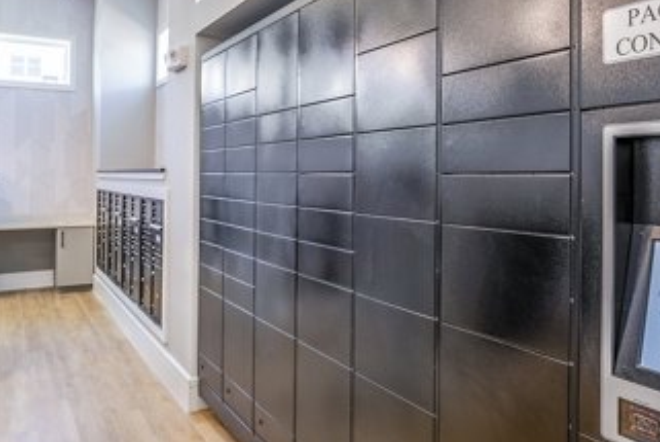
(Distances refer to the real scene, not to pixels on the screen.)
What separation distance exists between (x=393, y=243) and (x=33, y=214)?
6.18 metres

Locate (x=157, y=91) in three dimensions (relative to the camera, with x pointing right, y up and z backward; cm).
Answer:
(-200, 151, -682)

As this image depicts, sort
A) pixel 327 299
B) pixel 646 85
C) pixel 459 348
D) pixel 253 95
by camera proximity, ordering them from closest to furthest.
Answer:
pixel 646 85, pixel 459 348, pixel 327 299, pixel 253 95

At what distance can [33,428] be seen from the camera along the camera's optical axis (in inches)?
129

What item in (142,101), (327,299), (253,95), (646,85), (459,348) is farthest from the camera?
(142,101)

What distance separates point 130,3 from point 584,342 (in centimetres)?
665

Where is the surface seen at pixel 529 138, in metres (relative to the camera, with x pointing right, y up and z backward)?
(0.47, 0.19, -1.36)

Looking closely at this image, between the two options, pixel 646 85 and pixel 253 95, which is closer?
pixel 646 85

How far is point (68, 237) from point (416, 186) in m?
5.86

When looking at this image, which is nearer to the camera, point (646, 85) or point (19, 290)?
point (646, 85)

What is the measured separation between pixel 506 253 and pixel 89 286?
636cm

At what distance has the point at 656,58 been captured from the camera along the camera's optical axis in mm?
1093

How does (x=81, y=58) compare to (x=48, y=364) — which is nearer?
(x=48, y=364)

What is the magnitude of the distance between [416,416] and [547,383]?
54cm

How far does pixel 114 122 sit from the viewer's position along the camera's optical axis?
6625mm

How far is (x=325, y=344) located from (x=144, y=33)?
5.58 m

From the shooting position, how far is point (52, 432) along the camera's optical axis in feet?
10.5

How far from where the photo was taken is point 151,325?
440 centimetres

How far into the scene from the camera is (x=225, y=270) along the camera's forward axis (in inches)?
125

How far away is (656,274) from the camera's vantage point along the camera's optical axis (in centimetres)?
114

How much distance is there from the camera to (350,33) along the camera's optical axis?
2.03 metres

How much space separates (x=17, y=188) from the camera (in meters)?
6.79

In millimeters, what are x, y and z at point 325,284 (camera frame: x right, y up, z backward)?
(-14, -236, -2246)
